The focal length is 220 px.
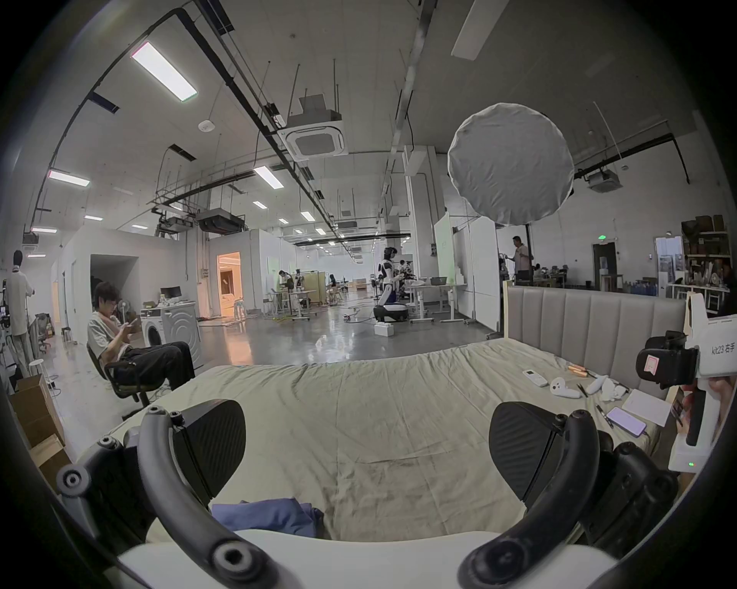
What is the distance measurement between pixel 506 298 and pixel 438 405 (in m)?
0.945

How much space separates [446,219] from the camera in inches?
163.79

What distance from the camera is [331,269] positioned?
746.7 centimetres

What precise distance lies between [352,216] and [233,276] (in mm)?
4922

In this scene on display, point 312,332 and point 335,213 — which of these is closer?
point 312,332

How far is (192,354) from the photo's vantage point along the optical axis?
6.813 feet

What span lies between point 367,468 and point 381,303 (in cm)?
416.3

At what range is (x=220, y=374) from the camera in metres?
1.027

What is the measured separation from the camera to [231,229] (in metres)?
6.355

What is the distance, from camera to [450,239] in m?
4.112

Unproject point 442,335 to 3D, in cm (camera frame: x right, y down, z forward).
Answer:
(112.2, 61.9, 320.7)

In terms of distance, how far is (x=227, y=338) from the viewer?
12.843 feet

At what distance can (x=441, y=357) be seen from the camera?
1.136m

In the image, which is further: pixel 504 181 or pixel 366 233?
pixel 366 233

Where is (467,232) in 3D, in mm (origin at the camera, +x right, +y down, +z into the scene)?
(1793, -1150, 3631)

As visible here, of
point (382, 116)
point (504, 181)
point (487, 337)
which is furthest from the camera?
point (382, 116)

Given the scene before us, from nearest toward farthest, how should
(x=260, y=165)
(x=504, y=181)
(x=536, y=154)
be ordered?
(x=536, y=154) < (x=504, y=181) < (x=260, y=165)

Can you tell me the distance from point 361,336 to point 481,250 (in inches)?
96.11

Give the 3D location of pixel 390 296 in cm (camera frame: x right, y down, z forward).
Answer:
(44.8, 3.1, 458.8)

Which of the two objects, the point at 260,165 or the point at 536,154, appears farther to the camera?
the point at 260,165

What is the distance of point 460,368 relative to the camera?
38.02 inches

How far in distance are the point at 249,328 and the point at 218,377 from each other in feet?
14.485

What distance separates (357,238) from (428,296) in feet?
10.714
